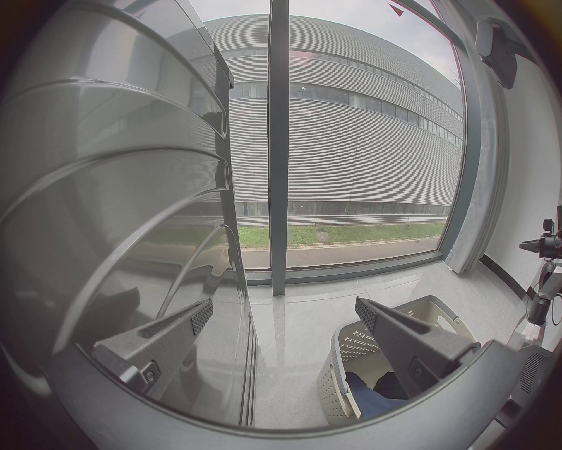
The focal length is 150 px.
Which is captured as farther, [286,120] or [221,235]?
[286,120]

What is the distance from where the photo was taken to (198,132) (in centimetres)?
13.1

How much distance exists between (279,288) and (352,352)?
17.95 inches

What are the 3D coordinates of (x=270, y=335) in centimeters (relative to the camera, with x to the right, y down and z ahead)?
(-4.1, 47.5, 56.3)

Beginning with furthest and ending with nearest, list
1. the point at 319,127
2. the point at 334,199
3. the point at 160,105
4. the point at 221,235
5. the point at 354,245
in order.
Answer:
the point at 354,245 → the point at 334,199 → the point at 319,127 → the point at 221,235 → the point at 160,105

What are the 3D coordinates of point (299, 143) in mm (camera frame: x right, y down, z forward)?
(82, -359, 627)

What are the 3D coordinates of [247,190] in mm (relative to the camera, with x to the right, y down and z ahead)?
(-149, -153, 671)

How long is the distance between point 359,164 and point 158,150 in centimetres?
80.8

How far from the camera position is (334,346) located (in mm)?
241

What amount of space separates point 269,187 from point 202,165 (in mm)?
408

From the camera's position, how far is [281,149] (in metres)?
0.490

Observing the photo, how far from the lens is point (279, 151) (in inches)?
19.36

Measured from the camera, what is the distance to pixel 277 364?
45.1 centimetres

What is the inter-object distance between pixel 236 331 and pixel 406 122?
1135 millimetres

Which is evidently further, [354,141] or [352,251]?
[352,251]

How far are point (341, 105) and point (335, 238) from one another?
0.690 meters

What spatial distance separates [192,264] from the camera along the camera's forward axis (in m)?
0.127

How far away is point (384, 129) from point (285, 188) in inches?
24.62

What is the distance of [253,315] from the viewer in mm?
654

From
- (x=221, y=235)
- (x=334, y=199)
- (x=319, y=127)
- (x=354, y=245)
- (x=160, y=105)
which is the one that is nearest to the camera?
(x=160, y=105)

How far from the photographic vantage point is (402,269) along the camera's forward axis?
89.9cm

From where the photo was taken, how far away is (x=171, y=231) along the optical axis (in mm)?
99

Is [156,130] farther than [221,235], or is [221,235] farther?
[221,235]
